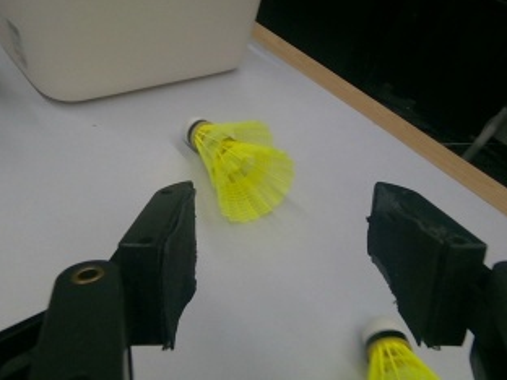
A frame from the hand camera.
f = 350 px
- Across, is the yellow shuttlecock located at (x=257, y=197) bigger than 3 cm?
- yes
